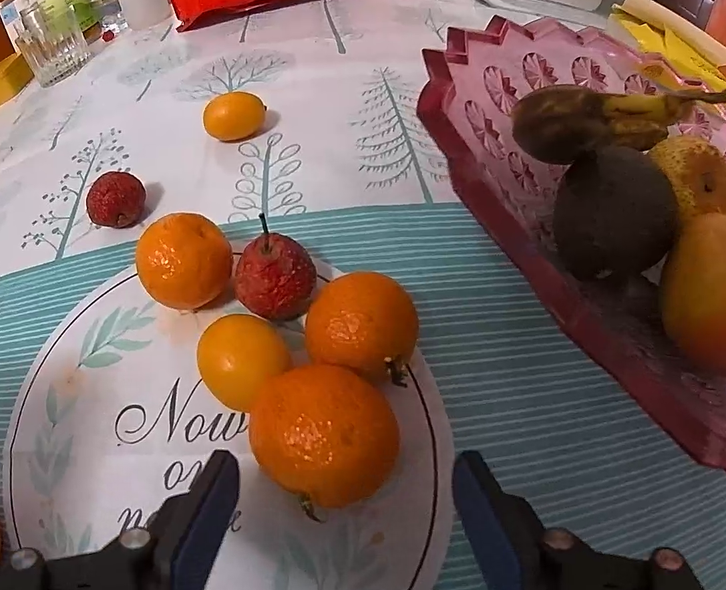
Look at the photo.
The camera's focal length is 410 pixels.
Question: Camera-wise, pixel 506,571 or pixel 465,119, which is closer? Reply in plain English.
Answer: Of pixel 506,571 and pixel 465,119, the one in front from the camera's view is pixel 506,571.

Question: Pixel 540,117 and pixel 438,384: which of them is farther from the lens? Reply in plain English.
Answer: Looking at pixel 540,117 and pixel 438,384, the one further back is pixel 438,384.

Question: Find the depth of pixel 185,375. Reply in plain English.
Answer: The distance between the lens and pixel 185,375 is 15.0 centimetres.

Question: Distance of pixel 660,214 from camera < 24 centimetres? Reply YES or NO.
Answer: YES

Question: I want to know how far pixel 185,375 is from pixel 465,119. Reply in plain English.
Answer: The distance of pixel 185,375 from pixel 465,119 is about 15.0 centimetres.

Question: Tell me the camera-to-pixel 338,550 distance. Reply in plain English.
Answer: Measured from the camera, pixel 338,550 is 11.6 centimetres away.

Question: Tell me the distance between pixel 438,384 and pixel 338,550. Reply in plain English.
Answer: Pixel 438,384 and pixel 338,550 are 7.0 centimetres apart.

